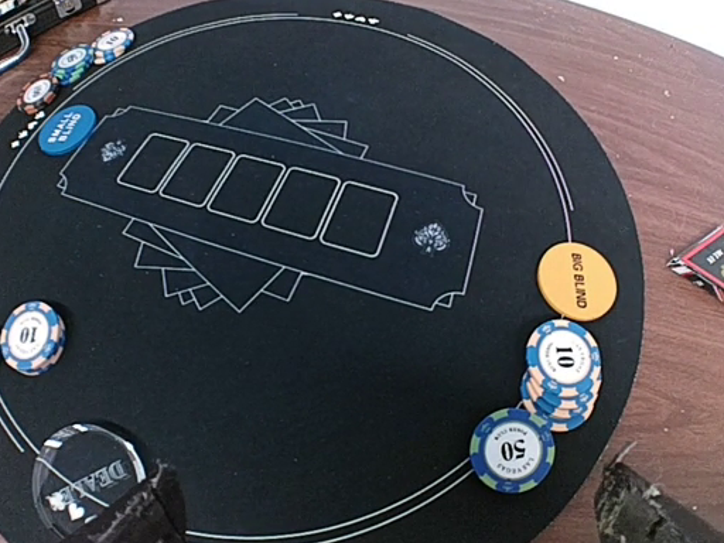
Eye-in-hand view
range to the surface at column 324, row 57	13.5 inches
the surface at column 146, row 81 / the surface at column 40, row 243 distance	6.1 inches
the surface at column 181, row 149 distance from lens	11.5 inches
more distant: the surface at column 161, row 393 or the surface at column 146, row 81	the surface at column 146, row 81
